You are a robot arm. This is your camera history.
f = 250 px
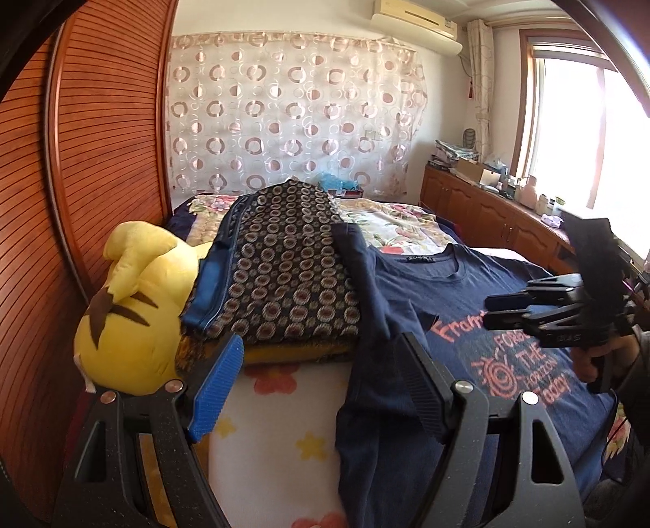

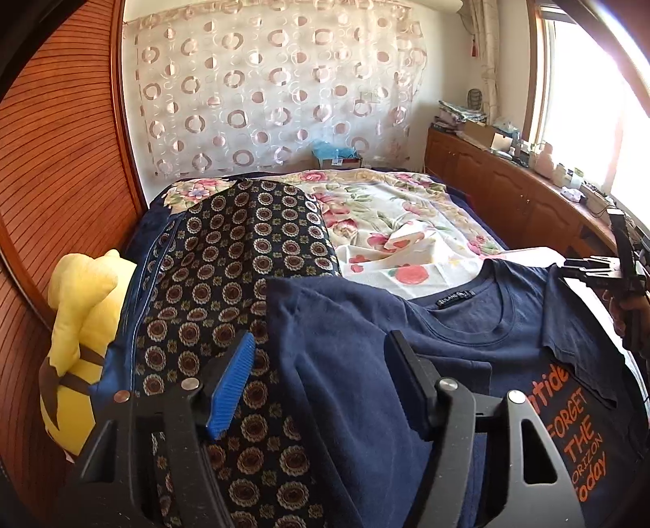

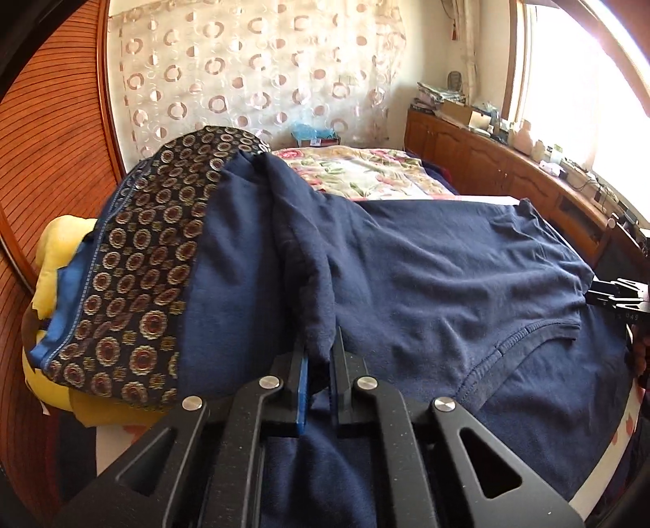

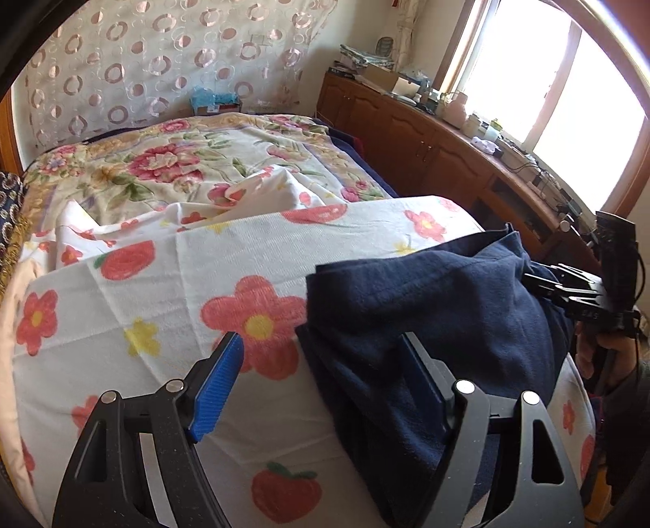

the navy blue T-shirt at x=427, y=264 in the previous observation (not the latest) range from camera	0.7 ft
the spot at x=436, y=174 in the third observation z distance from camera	3.6 ft
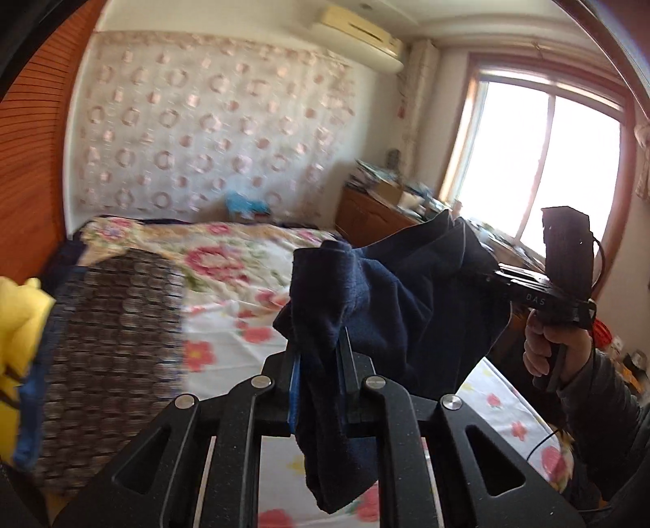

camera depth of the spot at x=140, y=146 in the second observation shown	4.6 ft
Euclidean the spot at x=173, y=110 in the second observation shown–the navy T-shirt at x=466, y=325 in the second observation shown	6.7 ft
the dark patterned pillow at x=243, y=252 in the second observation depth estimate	0.6 ft
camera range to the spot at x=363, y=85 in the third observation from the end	5.0 ft
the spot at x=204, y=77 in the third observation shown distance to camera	4.0 ft
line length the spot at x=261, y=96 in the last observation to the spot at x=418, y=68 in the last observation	4.5 ft
